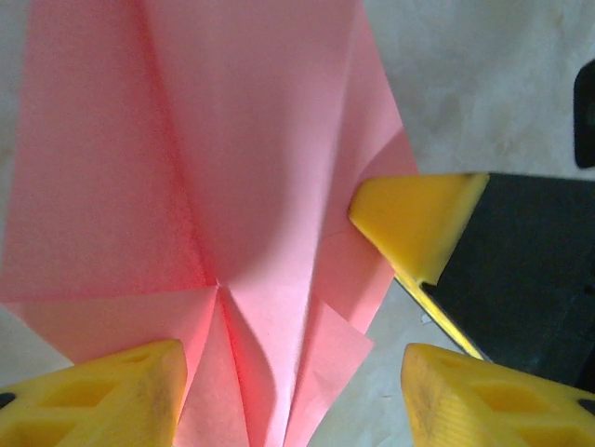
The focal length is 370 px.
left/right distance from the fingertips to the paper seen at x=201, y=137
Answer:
Left: 2.5 cm.
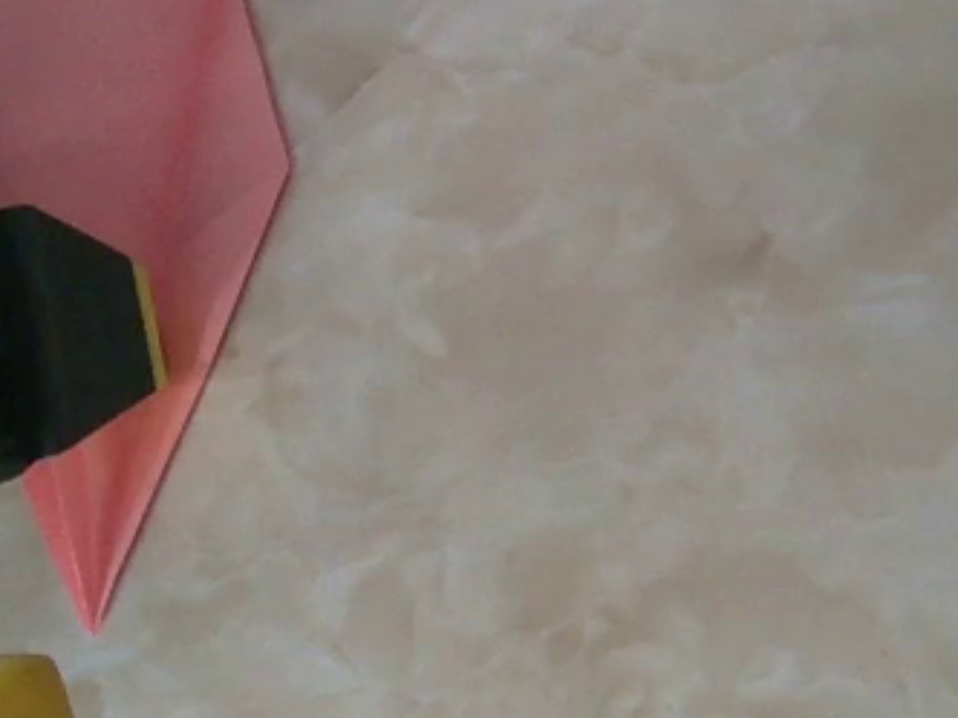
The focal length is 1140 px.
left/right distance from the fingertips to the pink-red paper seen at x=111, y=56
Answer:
Left: 15.4 cm.
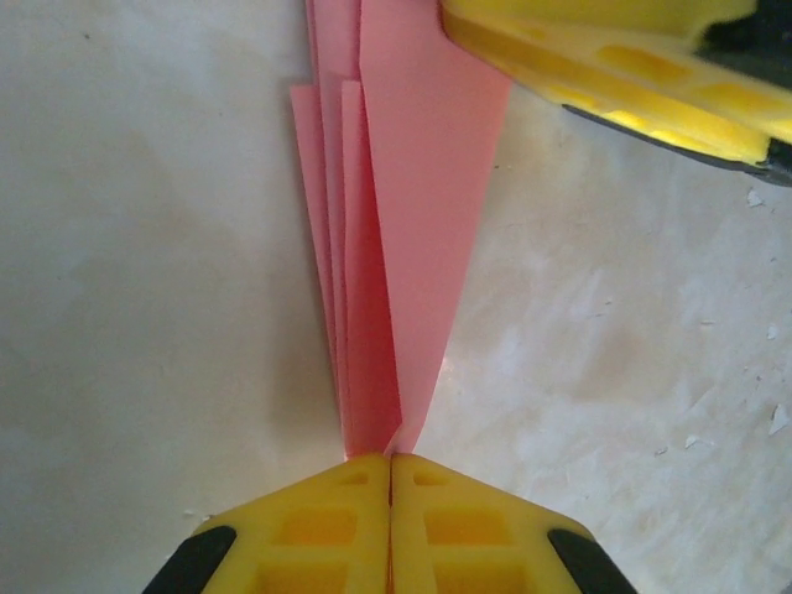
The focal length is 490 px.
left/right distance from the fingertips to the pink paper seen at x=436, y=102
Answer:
Right: 0.7 cm.
